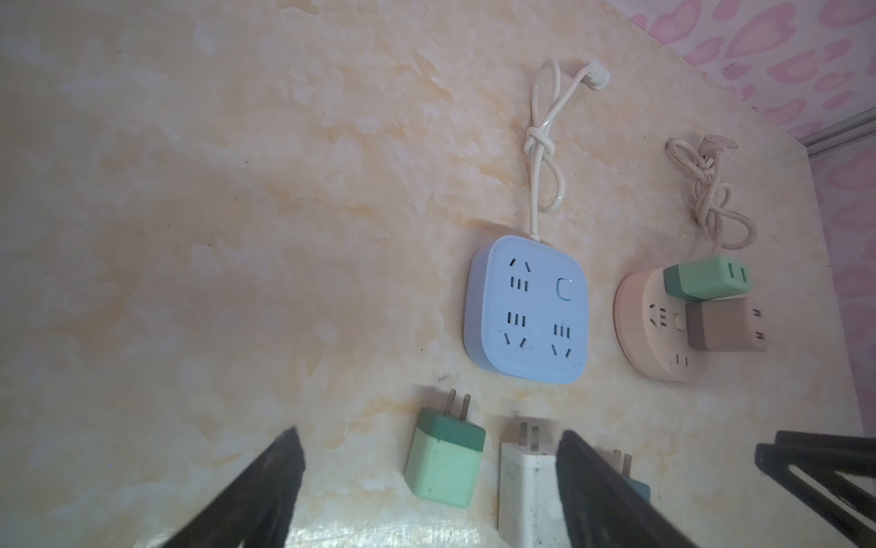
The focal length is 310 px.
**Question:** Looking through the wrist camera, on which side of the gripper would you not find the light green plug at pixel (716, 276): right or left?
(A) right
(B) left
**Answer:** (B)

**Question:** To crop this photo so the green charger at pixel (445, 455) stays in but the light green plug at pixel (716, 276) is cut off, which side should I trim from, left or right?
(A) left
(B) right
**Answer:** (B)

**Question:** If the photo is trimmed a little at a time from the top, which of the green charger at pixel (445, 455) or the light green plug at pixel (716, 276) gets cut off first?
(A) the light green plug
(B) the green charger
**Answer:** (A)

